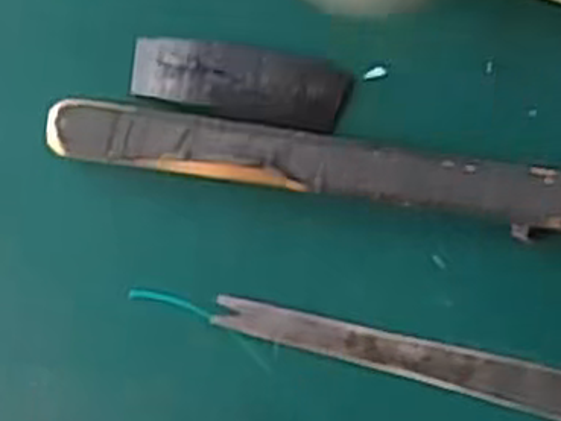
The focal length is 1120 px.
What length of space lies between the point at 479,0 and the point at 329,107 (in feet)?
0.24

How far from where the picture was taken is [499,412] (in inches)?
17.26

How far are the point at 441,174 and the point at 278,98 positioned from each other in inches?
2.67

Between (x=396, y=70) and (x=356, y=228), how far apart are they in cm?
6.4

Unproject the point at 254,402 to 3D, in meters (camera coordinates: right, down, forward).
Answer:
(-0.010, 0.075, 0.437)

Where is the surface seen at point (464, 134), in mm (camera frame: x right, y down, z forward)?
(72, -30, 442)

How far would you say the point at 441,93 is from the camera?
440 mm

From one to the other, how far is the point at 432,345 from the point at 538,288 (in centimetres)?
4.8

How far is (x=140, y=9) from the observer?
0.43 meters

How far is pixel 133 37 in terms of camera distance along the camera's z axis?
0.43 meters

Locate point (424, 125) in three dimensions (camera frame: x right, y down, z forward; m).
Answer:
(0.057, -0.033, 0.442)

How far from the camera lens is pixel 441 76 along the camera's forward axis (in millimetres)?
439

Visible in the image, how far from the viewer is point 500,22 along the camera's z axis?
43.8 centimetres

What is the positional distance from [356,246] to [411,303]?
32 millimetres

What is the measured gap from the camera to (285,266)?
43.9cm

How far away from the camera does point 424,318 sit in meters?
0.45

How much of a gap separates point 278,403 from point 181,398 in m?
0.04

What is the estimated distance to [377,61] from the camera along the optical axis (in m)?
0.44
